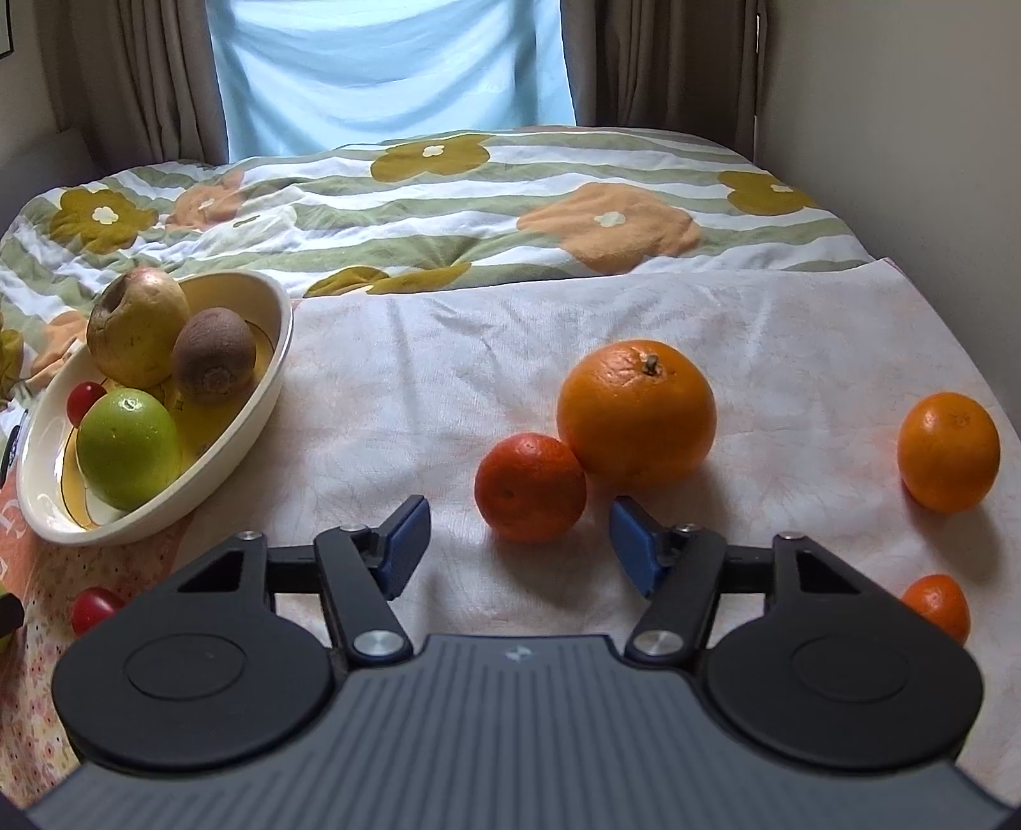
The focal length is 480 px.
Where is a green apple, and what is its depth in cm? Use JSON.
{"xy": [129, 451], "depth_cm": 14.6}
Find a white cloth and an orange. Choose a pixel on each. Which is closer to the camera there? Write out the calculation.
White cloth: pixel (399, 390), depth ≈ 22.3 cm
Orange: pixel (636, 410), depth ≈ 15.7 cm
Compare the depths: 15.7 < 22.3
Answer: orange
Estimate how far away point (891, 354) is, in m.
0.23
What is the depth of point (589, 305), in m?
0.26
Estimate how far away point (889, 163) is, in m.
0.65
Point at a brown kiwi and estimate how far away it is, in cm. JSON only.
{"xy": [214, 350], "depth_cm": 19.9}
